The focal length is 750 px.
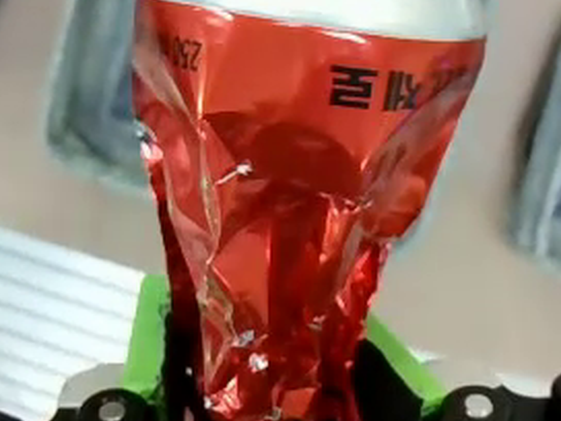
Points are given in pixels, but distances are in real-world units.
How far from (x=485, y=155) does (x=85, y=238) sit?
13.19 inches

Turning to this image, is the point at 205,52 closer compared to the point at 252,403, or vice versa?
the point at 205,52

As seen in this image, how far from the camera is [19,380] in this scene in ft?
2.623

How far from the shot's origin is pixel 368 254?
109mm

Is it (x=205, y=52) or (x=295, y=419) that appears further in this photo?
(x=295, y=419)

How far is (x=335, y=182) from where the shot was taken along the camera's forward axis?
97mm

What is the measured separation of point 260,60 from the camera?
0.293ft

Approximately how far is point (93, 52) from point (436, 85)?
19.54 inches

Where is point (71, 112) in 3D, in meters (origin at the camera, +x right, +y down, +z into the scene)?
(-0.157, -0.072, 0.546)

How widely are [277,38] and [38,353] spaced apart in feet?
2.536

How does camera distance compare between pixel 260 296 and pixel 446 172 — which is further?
pixel 446 172

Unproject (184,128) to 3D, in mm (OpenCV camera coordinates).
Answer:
(-13, -11, 98)

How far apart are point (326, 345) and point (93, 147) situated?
489 millimetres

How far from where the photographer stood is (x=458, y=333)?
2.109 feet

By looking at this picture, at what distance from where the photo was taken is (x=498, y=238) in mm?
621

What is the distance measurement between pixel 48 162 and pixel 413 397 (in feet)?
1.728

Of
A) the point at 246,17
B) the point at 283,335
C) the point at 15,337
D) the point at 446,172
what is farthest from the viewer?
the point at 15,337

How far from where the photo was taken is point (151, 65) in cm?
10.1

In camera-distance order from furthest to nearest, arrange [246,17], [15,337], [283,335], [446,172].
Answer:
[15,337] → [446,172] → [283,335] → [246,17]

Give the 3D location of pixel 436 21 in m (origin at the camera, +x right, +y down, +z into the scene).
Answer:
(0.020, -0.023, 0.092)

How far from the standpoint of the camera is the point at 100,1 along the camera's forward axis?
540 mm

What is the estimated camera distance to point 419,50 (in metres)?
0.091
